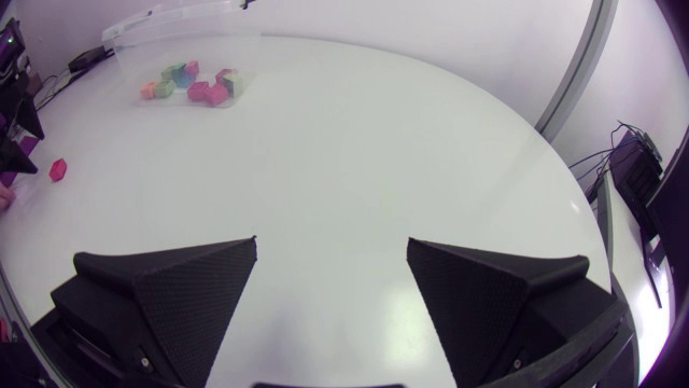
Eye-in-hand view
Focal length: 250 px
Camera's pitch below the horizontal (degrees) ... 52°
